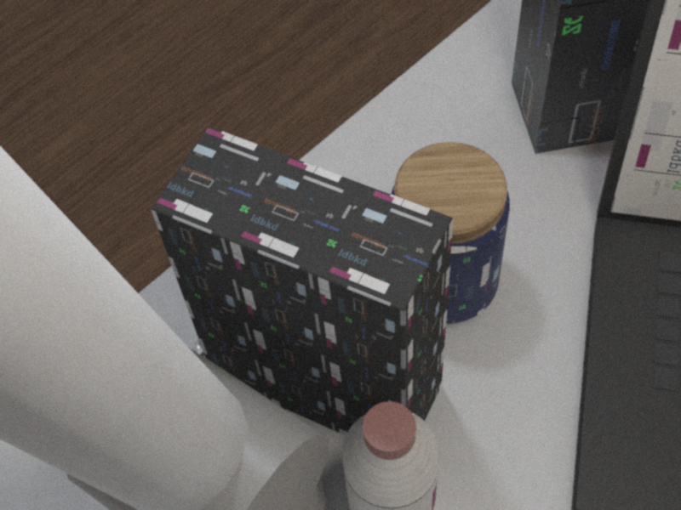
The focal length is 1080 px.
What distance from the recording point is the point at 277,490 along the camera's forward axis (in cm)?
59.1

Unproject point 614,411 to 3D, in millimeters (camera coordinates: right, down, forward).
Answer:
(186, 107, 733)

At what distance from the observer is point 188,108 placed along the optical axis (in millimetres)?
1810

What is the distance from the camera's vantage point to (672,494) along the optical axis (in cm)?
70.2

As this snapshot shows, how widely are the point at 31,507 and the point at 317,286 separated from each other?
0.298m

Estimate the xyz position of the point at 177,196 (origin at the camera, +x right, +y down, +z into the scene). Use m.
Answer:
(-0.090, -0.032, 0.592)

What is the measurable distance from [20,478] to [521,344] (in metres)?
0.364

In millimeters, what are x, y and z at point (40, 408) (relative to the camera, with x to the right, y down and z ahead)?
(-105, 54, 378)

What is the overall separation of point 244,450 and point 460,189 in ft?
0.758

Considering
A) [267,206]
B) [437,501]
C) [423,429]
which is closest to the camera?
[267,206]

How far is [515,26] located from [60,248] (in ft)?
2.177

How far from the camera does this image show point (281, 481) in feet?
1.932

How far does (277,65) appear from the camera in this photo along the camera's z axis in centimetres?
185.0

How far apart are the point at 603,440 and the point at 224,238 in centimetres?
31.1

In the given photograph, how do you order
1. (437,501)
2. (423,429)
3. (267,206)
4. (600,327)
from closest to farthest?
(267,206), (423,429), (437,501), (600,327)

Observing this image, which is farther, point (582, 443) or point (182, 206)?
point (582, 443)

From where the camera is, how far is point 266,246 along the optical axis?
0.572 meters

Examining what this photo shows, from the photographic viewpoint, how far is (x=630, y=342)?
75.9cm

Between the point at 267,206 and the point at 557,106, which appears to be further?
the point at 557,106

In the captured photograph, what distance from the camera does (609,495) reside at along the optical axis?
0.704 metres

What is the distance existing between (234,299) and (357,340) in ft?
0.271

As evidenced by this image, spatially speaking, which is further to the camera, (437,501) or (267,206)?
(437,501)

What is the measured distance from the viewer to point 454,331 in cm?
78.5
